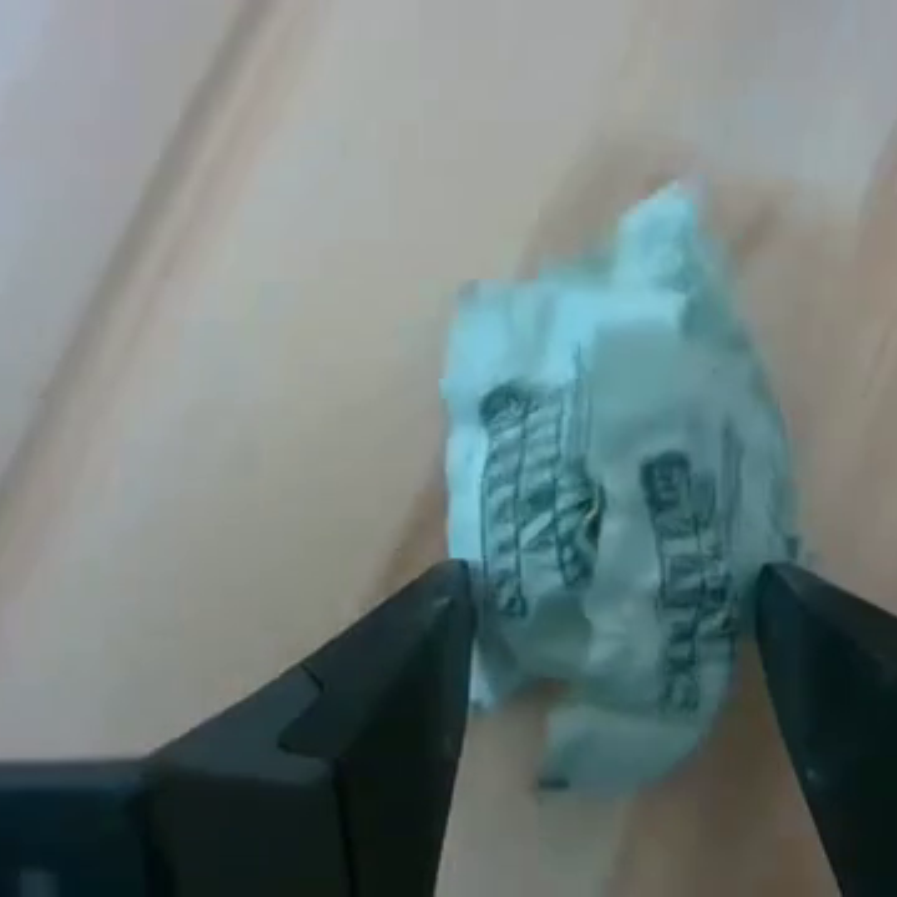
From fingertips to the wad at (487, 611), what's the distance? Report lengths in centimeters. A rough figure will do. 2 cm
